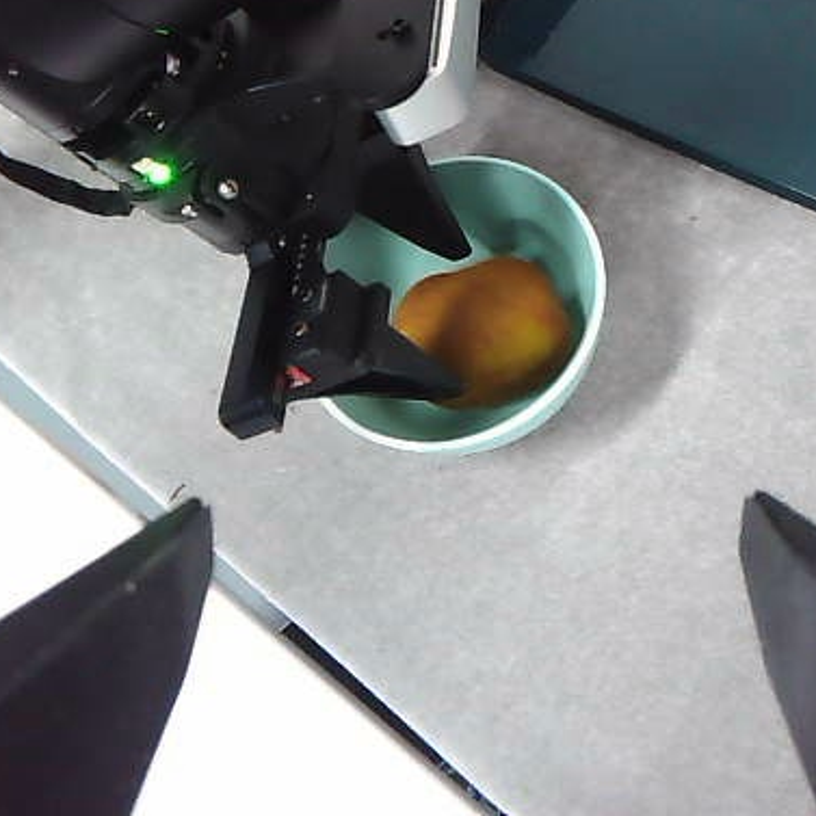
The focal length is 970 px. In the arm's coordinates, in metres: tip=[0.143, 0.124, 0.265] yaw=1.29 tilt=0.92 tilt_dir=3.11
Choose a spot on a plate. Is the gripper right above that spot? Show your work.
Plate: at (814, 35)
Spot straight below the gripper: (699, 722)
Offset right in the picture ≈ 0.079 m
Offset up in the picture ≈ 0.271 m
Picture right, in the arm's axes = (cos(yaw), sin(yaw)) = (cos(1.29), sin(1.29)) = (0.277, 0.961)
Picture up, in the arm's axes = (-sin(yaw), cos(yaw)) = (-0.961, 0.277)
Move = offset right × picture right + offset up × picture up = 0.079 × (0.277, 0.961) + 0.271 × (-0.961, 0.277) = (-0.239, 0.151) m
Goal = tip + move = (0.143, 0.124) + (-0.239, 0.151) = (-0.096, 0.275) m
Length of the move = √((-0.239)² + 0.151²) = 0.283 m
Lined up (within 0.02 m)? 0.283 ≥ 0.02, so no
